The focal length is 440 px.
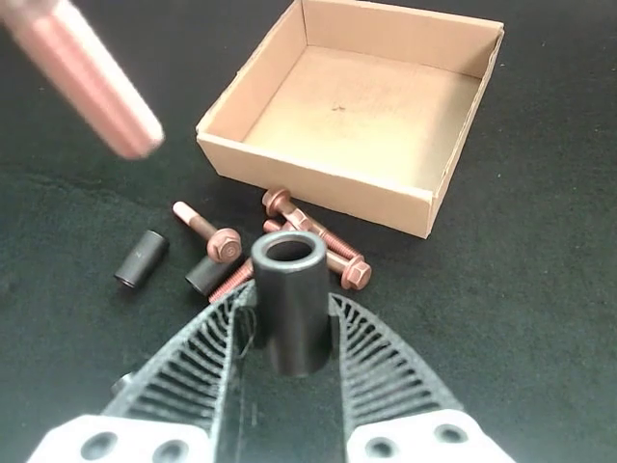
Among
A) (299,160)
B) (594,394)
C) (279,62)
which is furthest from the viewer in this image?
(279,62)

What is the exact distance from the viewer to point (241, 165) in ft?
0.972

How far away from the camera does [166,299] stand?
11.02 inches

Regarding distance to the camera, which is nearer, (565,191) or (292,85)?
(565,191)

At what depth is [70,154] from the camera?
375 mm

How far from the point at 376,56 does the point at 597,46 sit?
16.8 centimetres

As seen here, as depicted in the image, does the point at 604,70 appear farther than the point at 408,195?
Yes

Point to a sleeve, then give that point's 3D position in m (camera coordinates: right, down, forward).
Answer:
(292, 333), at (-0.003, 0.029, 0.118)

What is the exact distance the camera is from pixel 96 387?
25.5 centimetres

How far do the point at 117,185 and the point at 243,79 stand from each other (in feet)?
0.424

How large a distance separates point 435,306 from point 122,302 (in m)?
0.195

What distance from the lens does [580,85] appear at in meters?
0.317

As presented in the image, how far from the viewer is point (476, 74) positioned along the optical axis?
0.330 meters

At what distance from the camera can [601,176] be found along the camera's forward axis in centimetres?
27.4

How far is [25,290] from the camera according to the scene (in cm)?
30.2

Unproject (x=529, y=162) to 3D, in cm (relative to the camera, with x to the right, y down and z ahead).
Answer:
(14.8, -4.2, 28.9)

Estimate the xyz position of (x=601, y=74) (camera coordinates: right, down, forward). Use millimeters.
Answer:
(217, -111, 320)

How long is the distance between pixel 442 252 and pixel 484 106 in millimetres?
129
